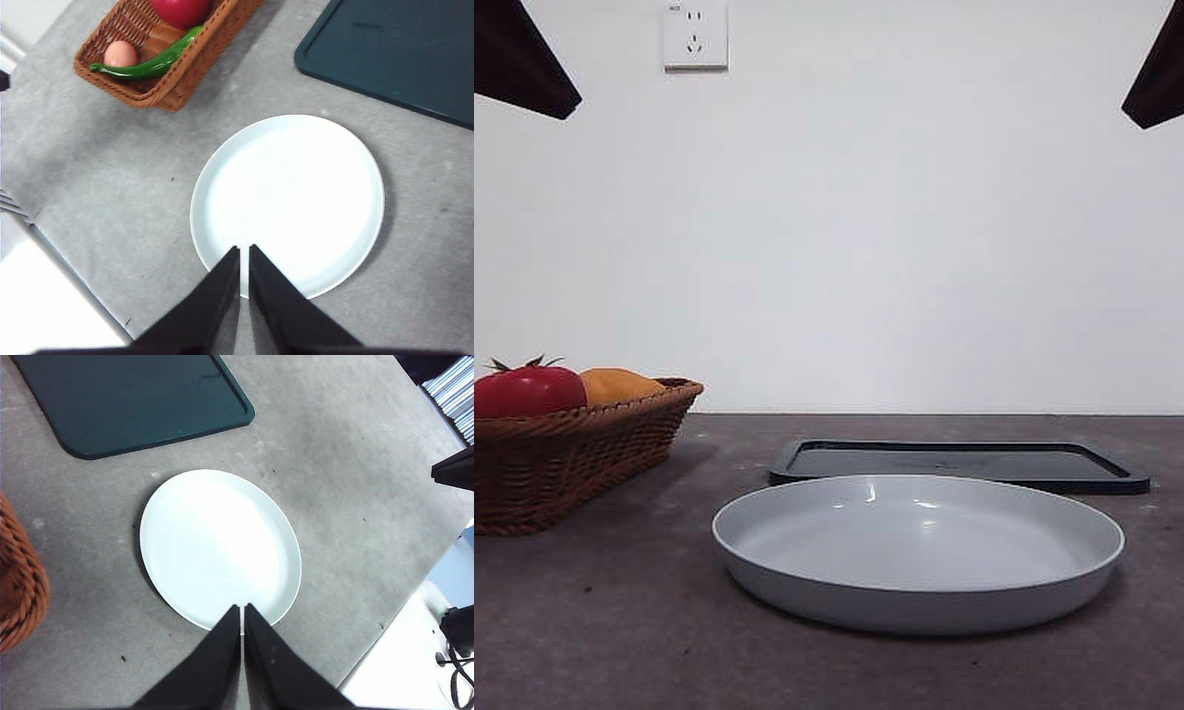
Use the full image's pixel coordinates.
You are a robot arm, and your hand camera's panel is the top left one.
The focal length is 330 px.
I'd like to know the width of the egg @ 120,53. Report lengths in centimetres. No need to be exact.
About 4 cm
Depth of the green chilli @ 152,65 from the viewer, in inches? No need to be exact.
About 17 in
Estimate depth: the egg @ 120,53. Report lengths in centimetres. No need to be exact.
About 45 cm
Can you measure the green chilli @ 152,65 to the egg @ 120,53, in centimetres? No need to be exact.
About 6 cm
